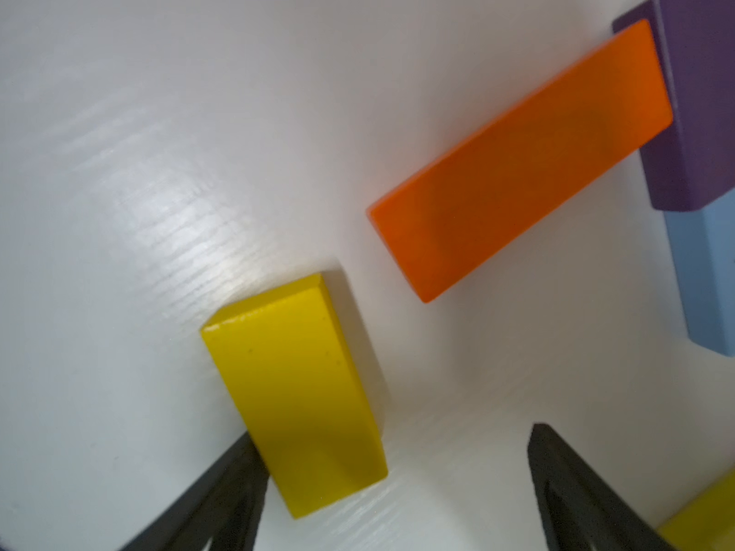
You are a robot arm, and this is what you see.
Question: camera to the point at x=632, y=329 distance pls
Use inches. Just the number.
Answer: 4.8

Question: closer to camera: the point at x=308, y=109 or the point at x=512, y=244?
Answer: point at x=308, y=109

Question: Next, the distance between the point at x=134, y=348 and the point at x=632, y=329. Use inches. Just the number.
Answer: 7.0

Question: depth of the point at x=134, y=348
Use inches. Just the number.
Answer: 3.6

